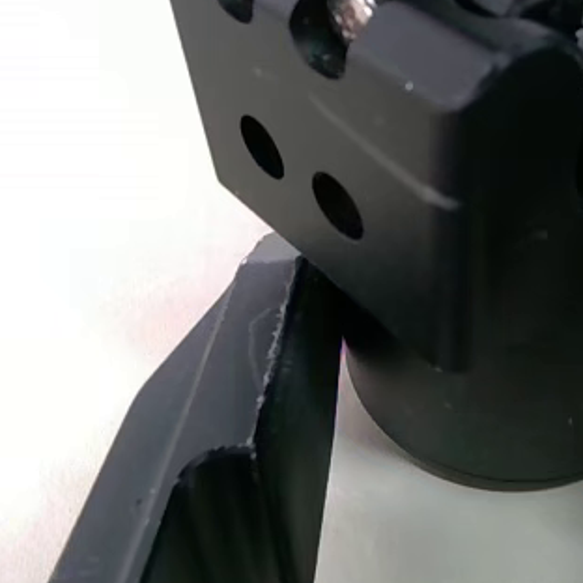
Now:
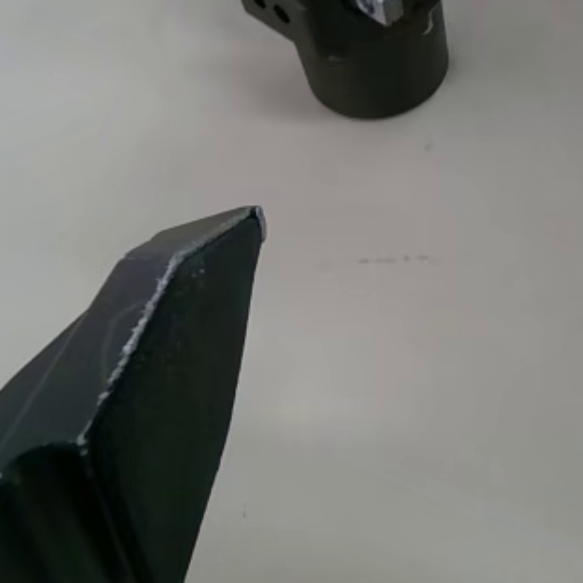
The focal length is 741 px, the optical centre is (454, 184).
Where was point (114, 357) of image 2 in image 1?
on the gripper
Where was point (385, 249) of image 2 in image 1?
out of view
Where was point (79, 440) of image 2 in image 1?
on the gripper
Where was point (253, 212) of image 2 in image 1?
on the gripper
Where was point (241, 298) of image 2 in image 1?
on the gripper
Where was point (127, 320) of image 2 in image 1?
on the gripper
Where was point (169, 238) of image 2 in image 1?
on the gripper
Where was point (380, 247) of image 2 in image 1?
out of view
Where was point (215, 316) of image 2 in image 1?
on the gripper
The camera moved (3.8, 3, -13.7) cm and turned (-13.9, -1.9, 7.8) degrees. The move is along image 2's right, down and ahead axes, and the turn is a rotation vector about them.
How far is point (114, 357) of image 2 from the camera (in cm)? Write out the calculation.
In image 1: it moves with the camera, so can't triangulate
Depth ≈ 6.3 cm
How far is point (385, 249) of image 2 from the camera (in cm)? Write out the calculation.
In image 1: out of view, so can't triangulate
Depth ≈ 20.7 cm
